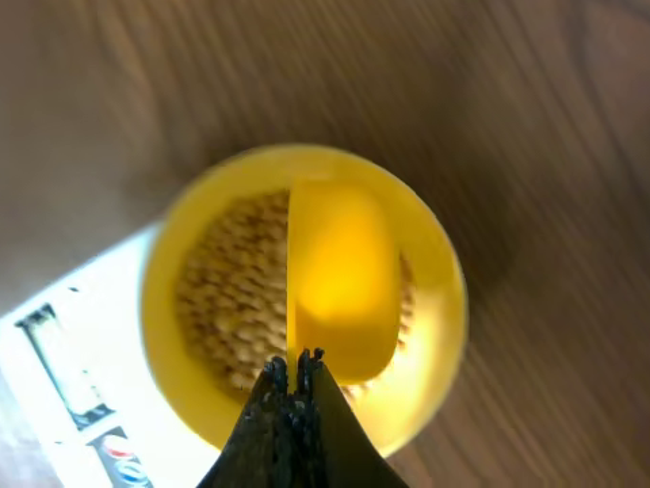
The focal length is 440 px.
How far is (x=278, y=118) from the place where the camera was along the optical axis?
0.25 m

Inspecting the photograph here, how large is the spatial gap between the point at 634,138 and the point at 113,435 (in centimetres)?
32.0

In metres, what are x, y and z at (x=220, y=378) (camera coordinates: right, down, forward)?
(-0.044, 0.056, 0.181)

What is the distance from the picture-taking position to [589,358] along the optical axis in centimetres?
24.8

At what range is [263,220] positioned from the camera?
0.19 meters

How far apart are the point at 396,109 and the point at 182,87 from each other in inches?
4.82

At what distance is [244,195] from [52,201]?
13.6 cm

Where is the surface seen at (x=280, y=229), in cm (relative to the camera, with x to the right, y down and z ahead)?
(-1.9, -0.6, 18.7)

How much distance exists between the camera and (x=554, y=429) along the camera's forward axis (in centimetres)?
24.6

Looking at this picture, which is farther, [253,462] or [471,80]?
[471,80]

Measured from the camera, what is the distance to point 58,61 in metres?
0.24

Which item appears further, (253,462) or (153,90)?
(153,90)

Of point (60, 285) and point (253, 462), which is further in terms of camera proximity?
point (60, 285)

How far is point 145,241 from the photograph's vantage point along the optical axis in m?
0.22

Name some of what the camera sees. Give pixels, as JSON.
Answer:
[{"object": "bright yellow scoop", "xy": [343, 277]}, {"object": "small yellow bowl", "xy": [157, 293]}]

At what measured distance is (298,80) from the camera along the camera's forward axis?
0.25 m

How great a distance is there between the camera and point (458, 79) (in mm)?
252

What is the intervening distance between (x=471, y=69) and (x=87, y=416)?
0.28 meters
